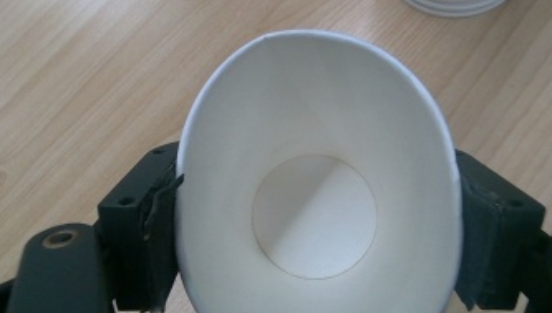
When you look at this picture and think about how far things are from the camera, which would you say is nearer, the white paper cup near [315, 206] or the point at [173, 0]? The white paper cup near [315, 206]
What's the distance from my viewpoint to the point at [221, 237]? 10.1 centimeters
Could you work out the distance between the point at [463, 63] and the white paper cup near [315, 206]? 11.8 centimeters
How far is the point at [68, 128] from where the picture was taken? 21.5 centimeters
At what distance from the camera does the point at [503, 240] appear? 6.9 centimeters
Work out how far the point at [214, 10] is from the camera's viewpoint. 22.2 centimeters
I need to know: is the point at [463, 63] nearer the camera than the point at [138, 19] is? Yes
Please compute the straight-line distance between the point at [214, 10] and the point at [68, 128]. 11.2 centimeters
